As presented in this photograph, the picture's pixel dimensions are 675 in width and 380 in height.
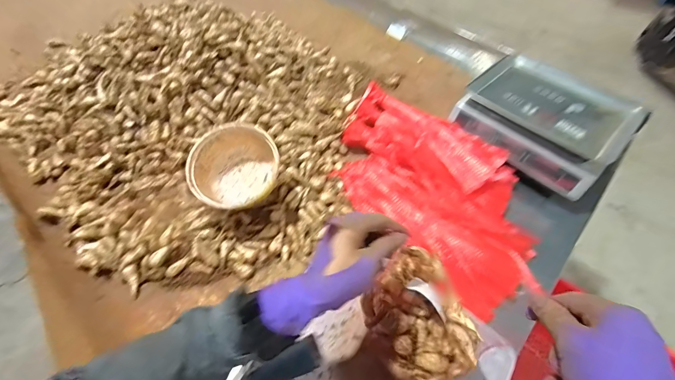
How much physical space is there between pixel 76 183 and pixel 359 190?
612 mm

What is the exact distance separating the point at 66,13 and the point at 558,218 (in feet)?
5.289

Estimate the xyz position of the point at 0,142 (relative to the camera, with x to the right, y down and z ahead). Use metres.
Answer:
(-0.816, -0.115, 0.780)

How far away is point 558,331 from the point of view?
0.244m

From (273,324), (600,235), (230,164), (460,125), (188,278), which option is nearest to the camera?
(273,324)

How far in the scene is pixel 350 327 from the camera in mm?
467

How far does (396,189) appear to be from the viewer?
718 millimetres

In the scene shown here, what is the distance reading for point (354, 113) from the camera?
849mm

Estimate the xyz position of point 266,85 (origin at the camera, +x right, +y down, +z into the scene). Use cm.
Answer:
(-17.5, -25.7, 79.7)

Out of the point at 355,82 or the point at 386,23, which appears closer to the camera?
the point at 355,82

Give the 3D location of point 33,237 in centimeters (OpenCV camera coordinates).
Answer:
(-57.8, 9.1, 61.3)

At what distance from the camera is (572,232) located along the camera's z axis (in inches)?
27.29

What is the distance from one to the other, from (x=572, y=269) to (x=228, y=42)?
6.182ft

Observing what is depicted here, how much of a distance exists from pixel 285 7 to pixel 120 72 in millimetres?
710

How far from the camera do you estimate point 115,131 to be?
742 millimetres

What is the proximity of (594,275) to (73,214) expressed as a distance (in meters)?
2.029

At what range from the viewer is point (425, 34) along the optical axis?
1186mm

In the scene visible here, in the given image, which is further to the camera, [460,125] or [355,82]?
[355,82]

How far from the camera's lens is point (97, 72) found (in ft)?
2.502

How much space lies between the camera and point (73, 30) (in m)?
1.114

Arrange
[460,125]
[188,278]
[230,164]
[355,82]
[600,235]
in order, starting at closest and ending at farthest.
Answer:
1. [188,278]
2. [230,164]
3. [460,125]
4. [355,82]
5. [600,235]

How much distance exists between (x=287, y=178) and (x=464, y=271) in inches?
15.86
